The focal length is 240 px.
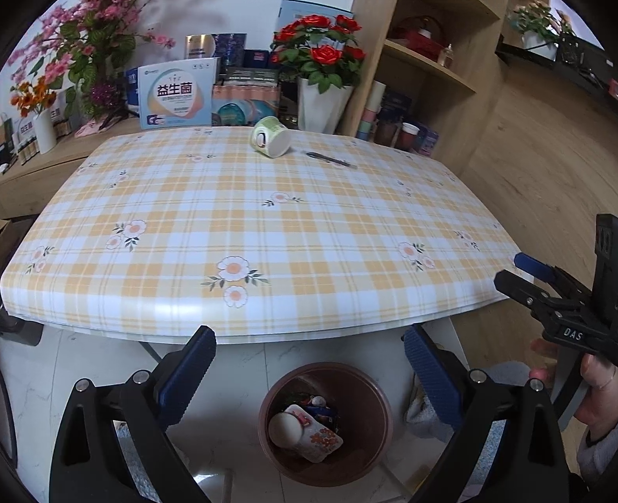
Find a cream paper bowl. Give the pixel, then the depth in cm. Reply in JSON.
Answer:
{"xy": [284, 429], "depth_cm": 46.2}

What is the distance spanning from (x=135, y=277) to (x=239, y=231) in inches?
6.03

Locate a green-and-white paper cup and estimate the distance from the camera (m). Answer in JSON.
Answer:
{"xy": [271, 136], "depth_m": 0.438}

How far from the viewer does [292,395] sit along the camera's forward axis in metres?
0.53

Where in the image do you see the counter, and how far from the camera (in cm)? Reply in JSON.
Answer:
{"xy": [271, 233], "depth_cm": 33.1}

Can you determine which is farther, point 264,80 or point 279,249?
point 264,80

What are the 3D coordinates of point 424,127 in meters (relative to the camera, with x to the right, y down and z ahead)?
(0.470, -0.507, 0.811)

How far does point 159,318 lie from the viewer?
22.0 centimetres

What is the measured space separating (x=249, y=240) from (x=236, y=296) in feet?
0.29

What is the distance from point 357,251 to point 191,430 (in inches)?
25.08

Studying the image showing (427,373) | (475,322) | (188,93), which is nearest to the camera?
(427,373)

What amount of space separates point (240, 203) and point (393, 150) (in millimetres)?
592

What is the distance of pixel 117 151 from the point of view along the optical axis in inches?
16.92

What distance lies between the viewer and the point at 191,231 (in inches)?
11.94

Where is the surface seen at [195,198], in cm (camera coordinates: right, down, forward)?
(-18.2, -8.7, 35.3)

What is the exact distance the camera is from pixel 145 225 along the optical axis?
29.2 centimetres

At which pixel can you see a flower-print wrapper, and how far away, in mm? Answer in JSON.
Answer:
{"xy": [320, 439], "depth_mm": 446}

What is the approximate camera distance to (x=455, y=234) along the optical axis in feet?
1.46

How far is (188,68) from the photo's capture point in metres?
0.50

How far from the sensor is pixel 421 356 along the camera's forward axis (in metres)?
0.09

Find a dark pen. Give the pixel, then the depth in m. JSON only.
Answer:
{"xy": [334, 160], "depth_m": 0.536}

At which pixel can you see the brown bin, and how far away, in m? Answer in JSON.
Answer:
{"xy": [373, 394], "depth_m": 0.421}
